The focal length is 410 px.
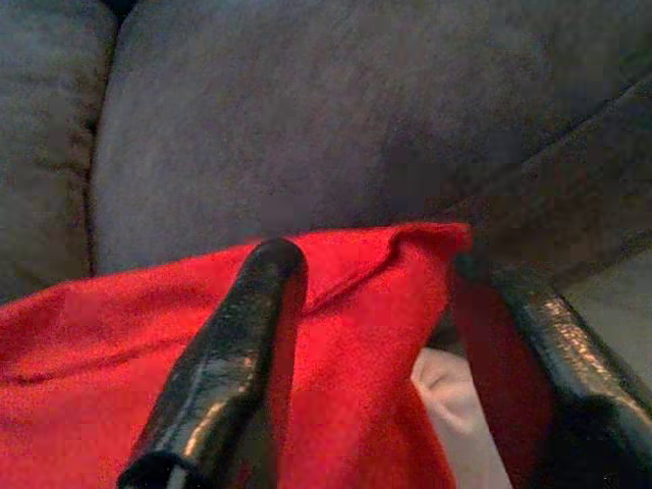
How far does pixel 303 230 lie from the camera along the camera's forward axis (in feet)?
0.740

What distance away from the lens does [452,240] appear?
0.152 meters

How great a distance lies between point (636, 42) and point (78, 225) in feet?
1.127

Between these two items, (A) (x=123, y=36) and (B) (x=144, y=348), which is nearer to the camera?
(B) (x=144, y=348)

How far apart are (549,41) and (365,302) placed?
0.177 meters

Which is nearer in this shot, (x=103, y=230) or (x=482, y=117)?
(x=482, y=117)

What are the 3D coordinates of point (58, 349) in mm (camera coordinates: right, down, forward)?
(-115, 48, 177)

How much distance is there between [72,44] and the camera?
41.1cm

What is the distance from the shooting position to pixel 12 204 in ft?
0.816

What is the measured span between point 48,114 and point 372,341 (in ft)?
1.071

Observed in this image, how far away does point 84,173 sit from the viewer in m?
0.308

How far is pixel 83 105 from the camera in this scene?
1.159ft

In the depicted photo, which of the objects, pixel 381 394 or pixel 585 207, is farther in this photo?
pixel 585 207

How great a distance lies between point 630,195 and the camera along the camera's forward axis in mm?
259

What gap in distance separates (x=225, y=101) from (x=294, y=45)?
0.182ft

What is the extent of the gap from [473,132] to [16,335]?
0.237m

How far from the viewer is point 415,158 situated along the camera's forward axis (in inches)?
8.60

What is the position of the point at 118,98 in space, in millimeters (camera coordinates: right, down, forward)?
(-172, -117, 342)

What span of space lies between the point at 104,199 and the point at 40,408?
6.41 inches

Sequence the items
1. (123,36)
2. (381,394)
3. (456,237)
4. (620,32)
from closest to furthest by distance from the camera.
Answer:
(381,394) → (456,237) → (620,32) → (123,36)

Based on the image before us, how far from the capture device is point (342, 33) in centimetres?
24.1

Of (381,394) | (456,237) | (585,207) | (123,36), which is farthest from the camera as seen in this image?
(123,36)

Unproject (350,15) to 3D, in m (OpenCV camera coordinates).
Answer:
(0.016, -0.133, 0.244)
